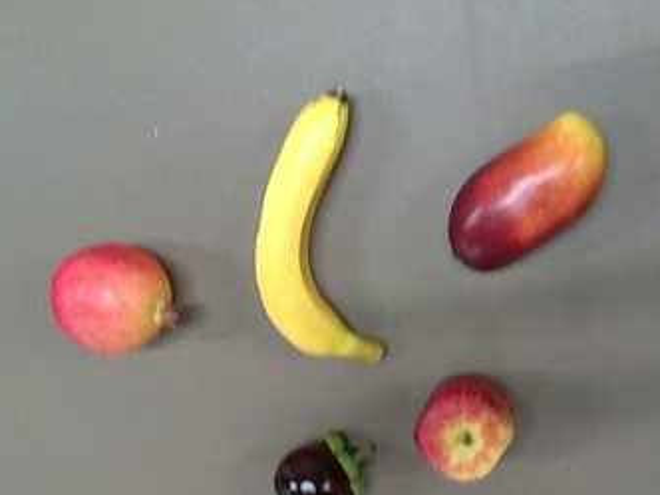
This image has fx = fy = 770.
What distance is there between the surface at 472,96 and the surface at 297,438? Answer: Straight line: 291mm.
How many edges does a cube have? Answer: A cube has 12 edges.
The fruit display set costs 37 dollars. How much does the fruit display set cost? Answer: 37 dollars
Camera distance of the apple seen at 466,426? Answer: I'd say 508mm.
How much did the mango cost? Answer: I can't tell the mango's price from the photo.
How distant is the surface at 219,287 from the apple seen at 466,426? Answer: About 214mm apart.
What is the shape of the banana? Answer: Long and curved
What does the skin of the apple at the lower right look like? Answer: It is red with yellowish streaks and patches.
